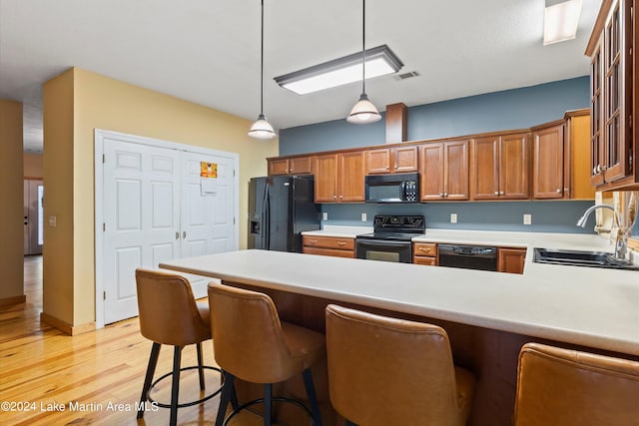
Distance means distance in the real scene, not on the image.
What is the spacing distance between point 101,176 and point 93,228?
54cm

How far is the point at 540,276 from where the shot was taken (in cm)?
155

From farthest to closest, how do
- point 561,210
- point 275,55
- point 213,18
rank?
point 561,210 → point 275,55 → point 213,18

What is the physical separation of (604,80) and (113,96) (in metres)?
4.04

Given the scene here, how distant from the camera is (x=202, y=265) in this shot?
1.87 meters

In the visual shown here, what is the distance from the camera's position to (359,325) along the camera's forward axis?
100 cm

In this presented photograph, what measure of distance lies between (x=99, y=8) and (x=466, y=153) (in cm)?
360

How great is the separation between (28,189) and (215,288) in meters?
9.26

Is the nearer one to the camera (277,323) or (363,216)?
(277,323)

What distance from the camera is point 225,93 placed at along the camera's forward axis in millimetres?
3912

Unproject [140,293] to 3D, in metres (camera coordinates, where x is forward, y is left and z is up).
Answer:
(1.71, 0.93, -0.42)

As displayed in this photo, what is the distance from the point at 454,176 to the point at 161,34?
3232mm

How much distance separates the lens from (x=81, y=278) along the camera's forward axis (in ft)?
10.7

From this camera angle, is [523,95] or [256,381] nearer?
[256,381]

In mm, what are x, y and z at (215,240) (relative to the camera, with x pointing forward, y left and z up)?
(4570, 1438, -385)

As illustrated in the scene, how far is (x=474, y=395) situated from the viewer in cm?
116

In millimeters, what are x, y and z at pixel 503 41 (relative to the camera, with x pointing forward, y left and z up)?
(2703, -1501, 1400)

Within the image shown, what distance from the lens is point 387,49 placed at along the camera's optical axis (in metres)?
2.64

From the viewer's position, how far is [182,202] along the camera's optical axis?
4.13 metres

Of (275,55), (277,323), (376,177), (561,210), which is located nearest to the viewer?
(277,323)

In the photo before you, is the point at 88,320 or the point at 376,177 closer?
the point at 88,320

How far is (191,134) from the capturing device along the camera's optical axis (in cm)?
426

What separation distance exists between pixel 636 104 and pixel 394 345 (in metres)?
1.17
